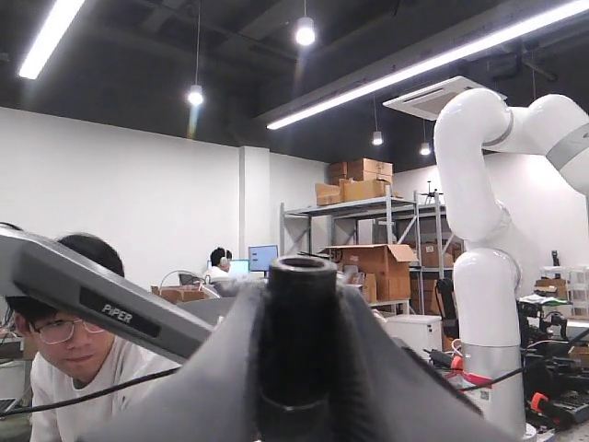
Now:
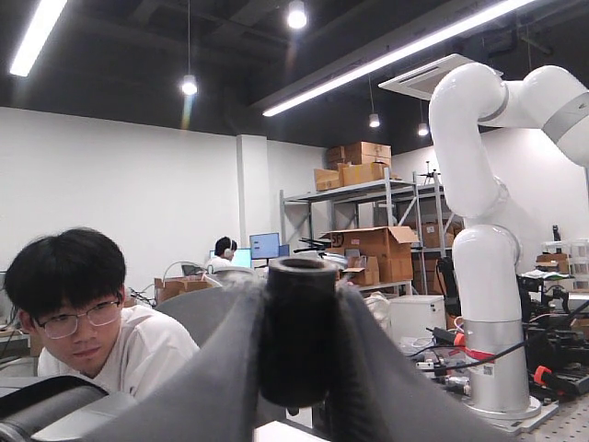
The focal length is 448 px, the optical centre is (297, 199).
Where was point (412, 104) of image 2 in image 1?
[415, 123]
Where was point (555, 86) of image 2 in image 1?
[560, 114]
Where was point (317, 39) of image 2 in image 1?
[324, 55]
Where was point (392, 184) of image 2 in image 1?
[393, 202]
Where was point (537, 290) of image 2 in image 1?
[536, 316]
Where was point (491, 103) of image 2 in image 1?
[496, 128]
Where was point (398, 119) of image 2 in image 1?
[401, 137]
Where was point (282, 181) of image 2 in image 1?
[283, 194]
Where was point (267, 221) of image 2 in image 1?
[266, 233]
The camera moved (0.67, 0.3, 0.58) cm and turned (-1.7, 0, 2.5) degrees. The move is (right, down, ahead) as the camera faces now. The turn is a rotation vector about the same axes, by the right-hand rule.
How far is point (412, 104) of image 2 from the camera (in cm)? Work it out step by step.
Match in image 1: (415, 123)
Lens distortion: small
With the camera's turn undone = (415, 123) rotated by (1.7, 0, -2.5) degrees = (412, 104)
Disparity in x = 412 - 412 = 0 px, too small to triangulate
Depth ≈ 561.4 cm
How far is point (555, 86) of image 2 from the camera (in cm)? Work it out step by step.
Match in image 1: (560, 114)
Lens distortion: small
With the camera's turn undone = (560, 114) rotated by (1.7, 0, -2.5) degrees = (557, 89)
Disparity in y = 89 - 86 = 3 px, too small to triangulate
Depth ≈ 74.8 cm
